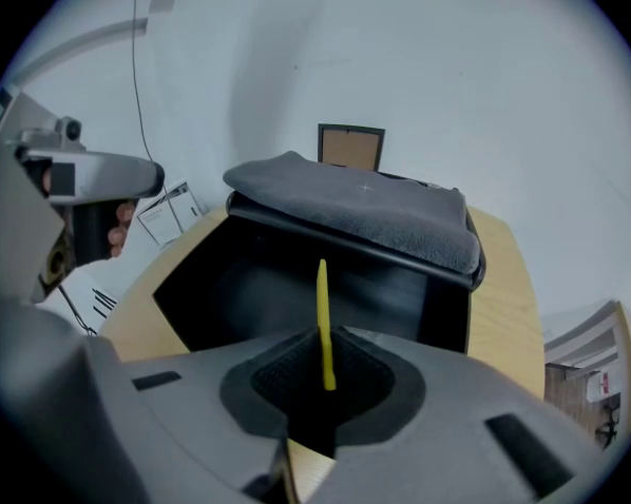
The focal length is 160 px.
Tell me the distance between the camera and the point at 431,118. Report lengths in inches.
Roughly 7.7 inches.

The yellow stick closer than 2.1 inches to the lens? (Y/N)
N.

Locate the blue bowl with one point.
This photo doesn't show any blue bowl.

Is the point at 346,185 set back farther from the camera than the point at 230,144? (Y/N)
N.

